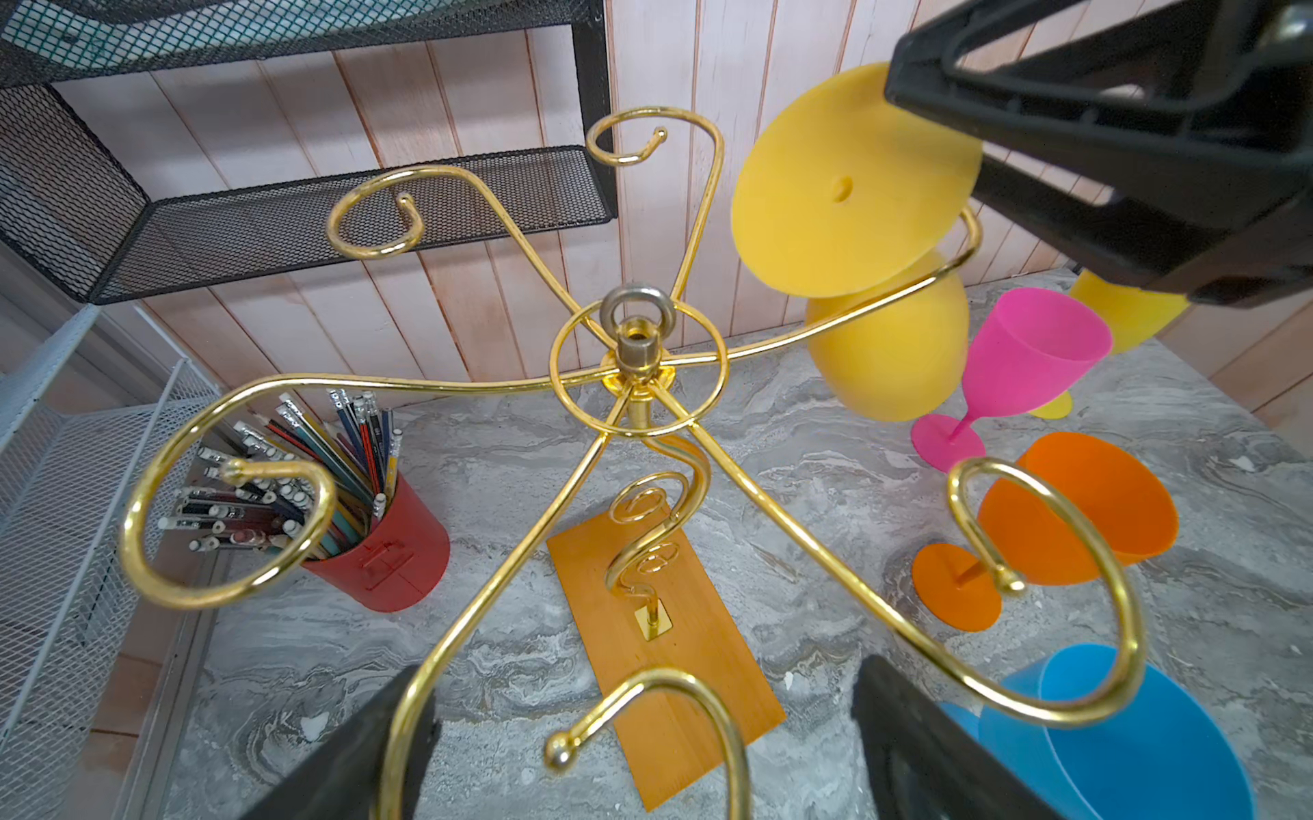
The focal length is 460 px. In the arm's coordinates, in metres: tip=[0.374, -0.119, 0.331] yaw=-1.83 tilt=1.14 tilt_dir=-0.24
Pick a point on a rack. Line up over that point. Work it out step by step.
Rack: at (116, 246)
Where the gripper would land: (653, 783)
Gap right in the image: about -0.346 m
Gap up in the image: about 0.259 m
Image right, in the arm's axes = (cos(yaw), sin(yaw)) = (cos(-1.83), sin(-1.83)) = (-0.256, -0.967)
Image up, in the arm's axes = (-sin(yaw), cos(yaw)) = (0.967, -0.256)
Move = gap right * image right + gap up * image up = -0.346 * (-0.256, -0.967) + 0.259 * (0.967, -0.256) = (0.339, 0.268) m
New position = tip + move = (0.374, -0.119) + (0.339, 0.268) = (0.713, 0.149) m
Distance to move = sqrt(0.339^2 + 0.268^2) = 0.432 m
Lined up before moving (within 0.02 m)? 0.432 >= 0.02, so no
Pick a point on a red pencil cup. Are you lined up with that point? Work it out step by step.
Red pencil cup: at (390, 570)
Where the gripper would land: (653, 783)
Gap right in the image: about -0.210 m
Gap up in the image: about 0.129 m
Image right, in the arm's axes = (cos(yaw), sin(yaw)) = (cos(-1.83), sin(-1.83)) = (-0.256, -0.967)
Image up, in the arm's axes = (-sin(yaw), cos(yaw)) = (0.967, -0.256)
Move = gap right * image right + gap up * image up = -0.210 * (-0.256, -0.967) + 0.129 * (0.967, -0.256) = (0.179, 0.170) m
New position = tip + move = (0.374, -0.119) + (0.179, 0.170) = (0.553, 0.051) m
Distance to move = sqrt(0.179^2 + 0.170^2) = 0.247 m
Lined up (within 0.02 m)? 0.247 >= 0.02, so no
